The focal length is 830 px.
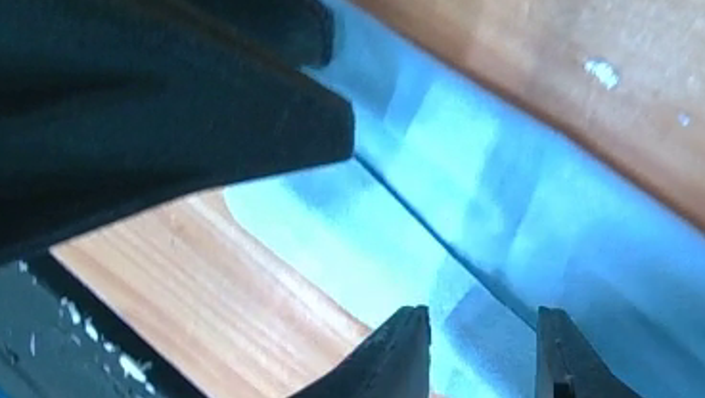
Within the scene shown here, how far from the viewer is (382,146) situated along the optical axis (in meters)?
0.163

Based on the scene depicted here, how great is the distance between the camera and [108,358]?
0.861ft

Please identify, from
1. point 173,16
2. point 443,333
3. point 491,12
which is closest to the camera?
point 173,16

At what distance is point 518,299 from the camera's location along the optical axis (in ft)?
0.498

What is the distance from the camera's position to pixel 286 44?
0.162 metres

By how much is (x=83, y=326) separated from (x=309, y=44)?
14.3cm

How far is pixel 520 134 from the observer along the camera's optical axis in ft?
0.473

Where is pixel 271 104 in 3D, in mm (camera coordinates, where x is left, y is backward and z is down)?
(12, -134, -15)

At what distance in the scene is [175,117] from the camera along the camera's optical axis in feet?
0.430

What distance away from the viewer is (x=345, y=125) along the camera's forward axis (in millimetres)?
142

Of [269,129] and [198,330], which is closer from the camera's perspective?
[269,129]

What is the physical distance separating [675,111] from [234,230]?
115 mm

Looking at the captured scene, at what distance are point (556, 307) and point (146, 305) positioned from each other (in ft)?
0.431

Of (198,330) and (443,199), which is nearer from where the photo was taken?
(443,199)

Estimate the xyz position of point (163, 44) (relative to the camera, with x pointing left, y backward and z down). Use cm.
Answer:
(2.5, -12.0, -2.1)

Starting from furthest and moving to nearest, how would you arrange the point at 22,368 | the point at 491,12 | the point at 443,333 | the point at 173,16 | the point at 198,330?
the point at 22,368, the point at 198,330, the point at 443,333, the point at 491,12, the point at 173,16

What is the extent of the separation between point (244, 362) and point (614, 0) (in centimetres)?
13.7

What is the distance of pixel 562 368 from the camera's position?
0.104 m

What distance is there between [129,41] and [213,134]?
0.022 metres

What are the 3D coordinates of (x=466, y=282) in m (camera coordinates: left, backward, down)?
(-0.023, -0.159, 0.016)

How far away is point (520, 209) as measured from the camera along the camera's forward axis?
14.7cm

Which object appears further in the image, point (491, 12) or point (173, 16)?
point (491, 12)

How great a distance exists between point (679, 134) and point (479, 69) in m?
0.039
